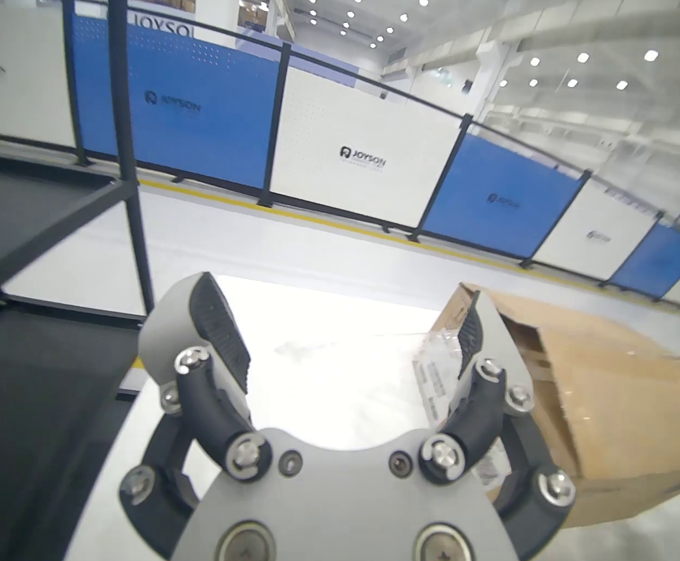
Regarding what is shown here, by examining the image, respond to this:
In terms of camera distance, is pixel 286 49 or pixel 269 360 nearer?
pixel 269 360

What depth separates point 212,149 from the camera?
2.067 metres

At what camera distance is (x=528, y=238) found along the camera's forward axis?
2665 mm

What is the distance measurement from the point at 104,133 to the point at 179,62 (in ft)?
2.631

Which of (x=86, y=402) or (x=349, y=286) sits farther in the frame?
(x=349, y=286)

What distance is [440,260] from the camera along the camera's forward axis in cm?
239.9

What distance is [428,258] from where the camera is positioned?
93.91 inches

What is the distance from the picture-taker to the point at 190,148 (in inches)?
80.83

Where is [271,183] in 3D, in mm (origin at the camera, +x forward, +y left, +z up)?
(2252, 592, 843)

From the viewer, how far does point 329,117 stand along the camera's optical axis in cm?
198.1

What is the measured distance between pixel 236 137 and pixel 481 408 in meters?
2.425

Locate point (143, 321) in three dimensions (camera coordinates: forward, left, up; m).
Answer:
(0.618, 0.469, -0.097)

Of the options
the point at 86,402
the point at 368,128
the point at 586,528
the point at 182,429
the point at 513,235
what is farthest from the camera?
the point at 513,235

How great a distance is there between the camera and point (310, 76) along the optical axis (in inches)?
71.71

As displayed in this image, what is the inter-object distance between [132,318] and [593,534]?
91.0 centimetres

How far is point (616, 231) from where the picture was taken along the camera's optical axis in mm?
2589

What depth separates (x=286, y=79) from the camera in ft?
5.991

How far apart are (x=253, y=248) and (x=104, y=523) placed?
1673 millimetres

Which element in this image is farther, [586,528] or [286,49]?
[286,49]

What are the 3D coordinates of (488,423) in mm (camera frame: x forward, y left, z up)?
(67, -39, -38)

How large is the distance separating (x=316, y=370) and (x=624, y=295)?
15.814 ft

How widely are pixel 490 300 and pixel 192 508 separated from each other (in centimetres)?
12.4

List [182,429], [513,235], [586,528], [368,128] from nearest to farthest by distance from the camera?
1. [182,429]
2. [586,528]
3. [368,128]
4. [513,235]
